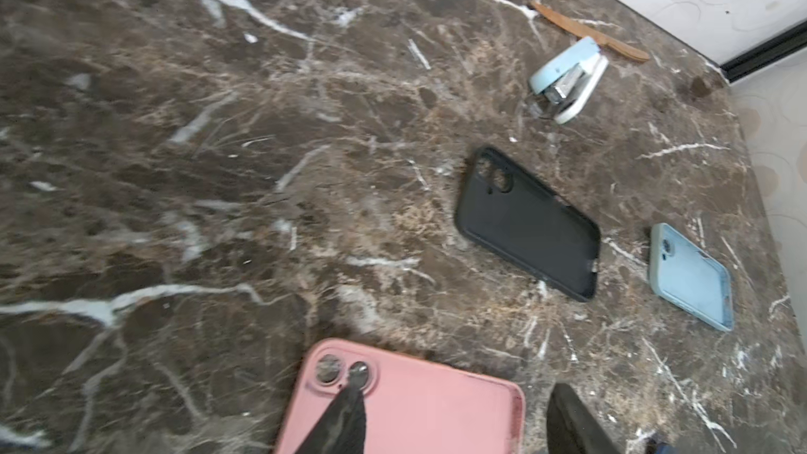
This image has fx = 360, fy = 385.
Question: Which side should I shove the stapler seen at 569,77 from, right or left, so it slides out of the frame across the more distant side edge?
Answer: right

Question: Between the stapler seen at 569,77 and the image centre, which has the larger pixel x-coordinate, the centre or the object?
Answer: the object

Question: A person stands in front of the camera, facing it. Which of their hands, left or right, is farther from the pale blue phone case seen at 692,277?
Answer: right

